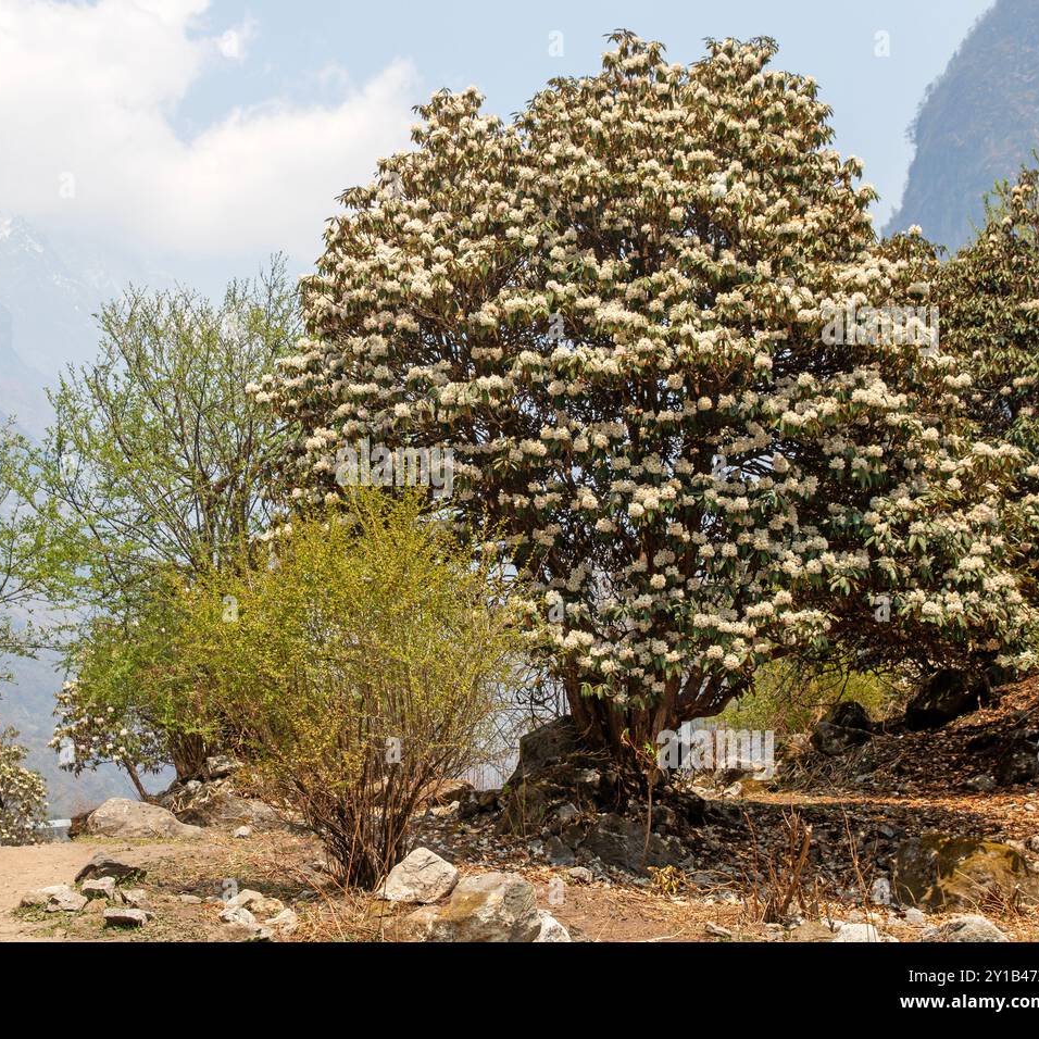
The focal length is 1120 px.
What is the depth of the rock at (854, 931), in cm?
839.1
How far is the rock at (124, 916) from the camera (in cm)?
854.7
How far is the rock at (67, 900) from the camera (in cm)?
942.2
